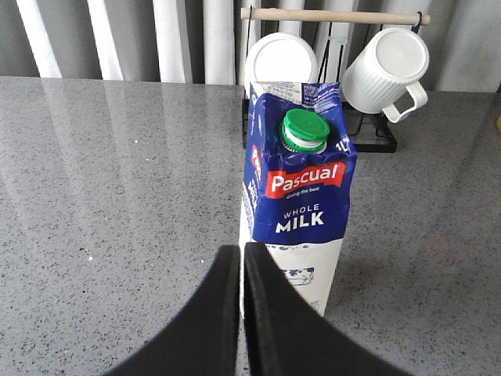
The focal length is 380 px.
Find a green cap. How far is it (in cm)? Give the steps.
Position in the image: (305, 129)
Edges: (282, 127), (328, 134)
Apparent size = √((328 - 282)² + (134 - 127)²) = 47 px
Physical size ≈ 2.9 cm
Depth = focal length × physical size / apparent size = 380 × 2.9 / 47 = 23.4 cm
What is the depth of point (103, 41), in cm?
67.8
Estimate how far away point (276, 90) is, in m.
0.266
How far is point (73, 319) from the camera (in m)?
0.343
